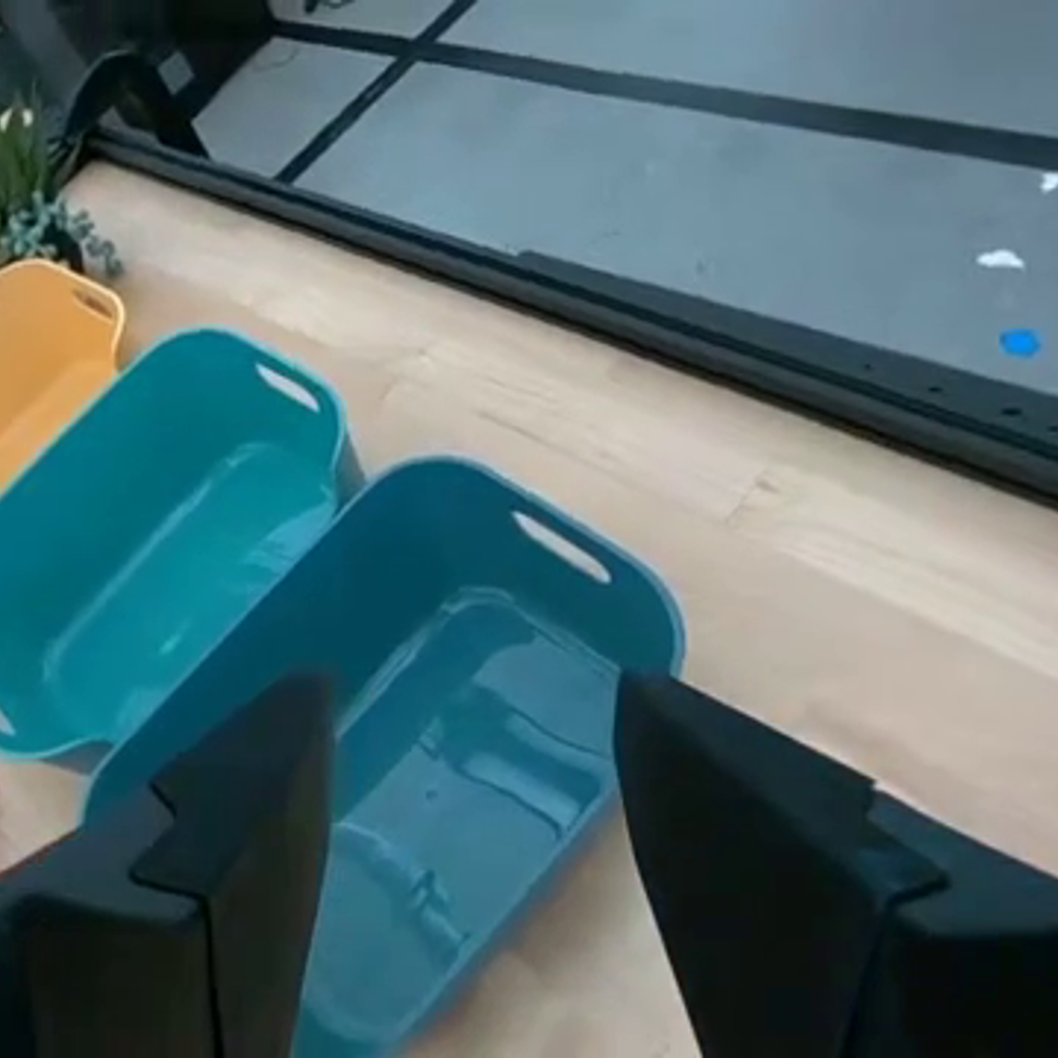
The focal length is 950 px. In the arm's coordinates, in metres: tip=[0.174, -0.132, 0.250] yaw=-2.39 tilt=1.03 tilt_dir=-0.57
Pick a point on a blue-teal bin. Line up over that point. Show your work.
Blue-teal bin: at (448, 733)
Where the gripper would land: (727, 1025)
Gap right in the image ≈ -0.088 m
Gap up in the image ≈ 0.112 m
Image right, in the arm's axes = (cos(yaw), sin(yaw)) = (cos(-2.39), sin(-2.39)) = (-0.731, -0.683)
Image up, in the arm's axes = (-sin(yaw), cos(yaw)) = (0.683, -0.731)
Move = gap right · image right + gap up · image up = -0.088 · (-0.731, -0.683) + 0.112 · (0.683, -0.731) = (0.141, -0.022) m
Target = tip + move = (0.174, -0.132) + (0.141, -0.022) = (0.315, -0.154) m
Length of the move = √(0.141² + (-0.022)²) = 0.143 m
Lined up to begin with (within 0.02 m)? 0.143 ≥ 0.02, so no
